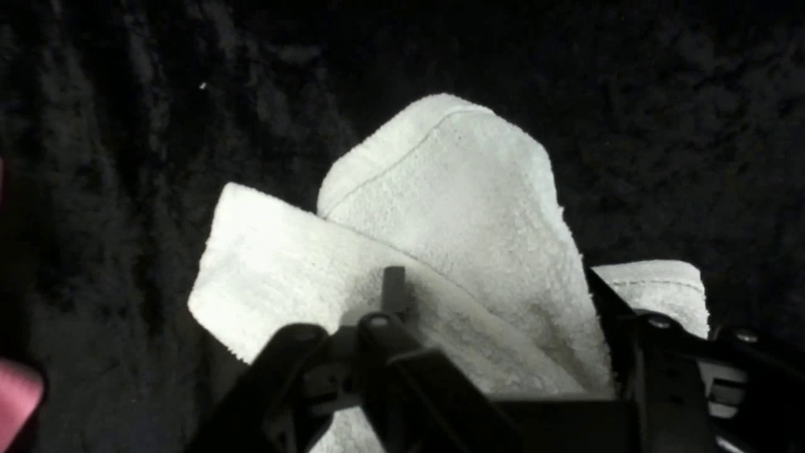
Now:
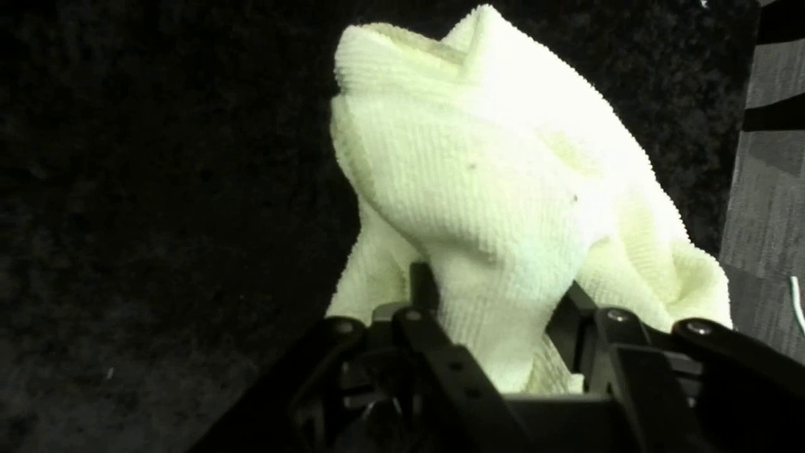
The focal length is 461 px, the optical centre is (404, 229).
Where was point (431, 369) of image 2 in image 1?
on the gripper
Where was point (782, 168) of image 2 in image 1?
out of view
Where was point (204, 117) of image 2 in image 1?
out of view
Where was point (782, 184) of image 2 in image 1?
out of view
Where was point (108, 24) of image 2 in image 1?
out of view
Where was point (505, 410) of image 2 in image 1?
on the gripper
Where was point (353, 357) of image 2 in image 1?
on the gripper
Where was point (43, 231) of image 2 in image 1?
out of view
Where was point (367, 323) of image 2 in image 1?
on the gripper
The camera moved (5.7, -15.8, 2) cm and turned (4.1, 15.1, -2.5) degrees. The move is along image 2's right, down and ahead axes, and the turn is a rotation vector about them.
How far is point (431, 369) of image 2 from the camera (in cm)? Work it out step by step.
In image 1: it moves with the camera, so can't triangulate
Estimated depth ≈ 9.5 cm
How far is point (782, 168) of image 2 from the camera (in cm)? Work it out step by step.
In image 1: out of view, so can't triangulate
Estimated depth ≈ 129.3 cm
